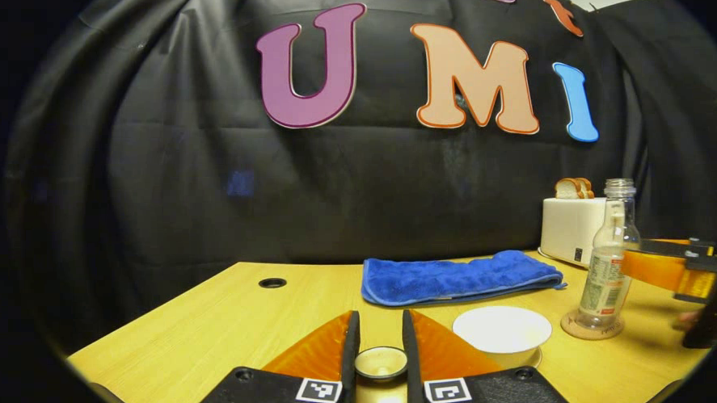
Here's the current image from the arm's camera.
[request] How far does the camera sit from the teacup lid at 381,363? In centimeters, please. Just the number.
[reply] 9.7
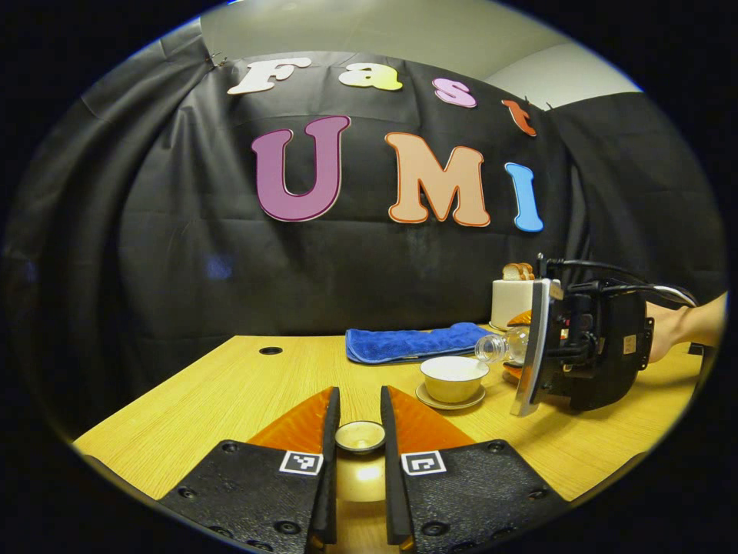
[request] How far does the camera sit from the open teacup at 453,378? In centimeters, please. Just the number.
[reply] 24.4
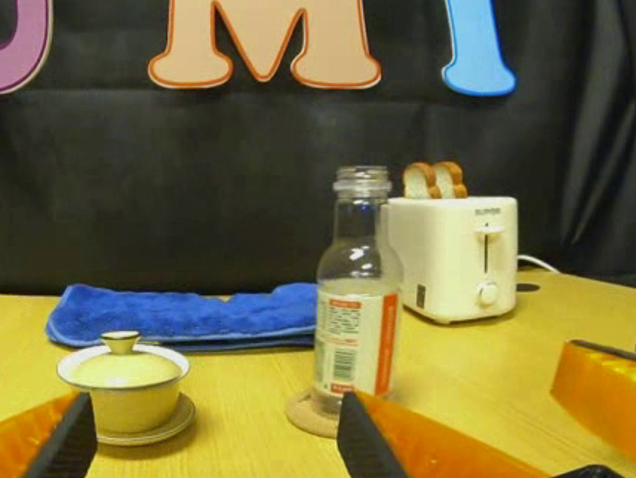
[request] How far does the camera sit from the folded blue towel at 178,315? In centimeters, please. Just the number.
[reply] 46.2
